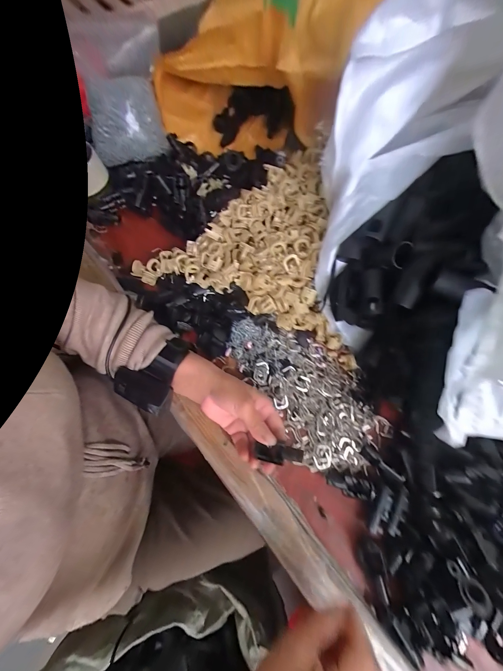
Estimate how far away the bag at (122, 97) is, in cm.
44.2
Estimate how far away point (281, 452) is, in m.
0.279
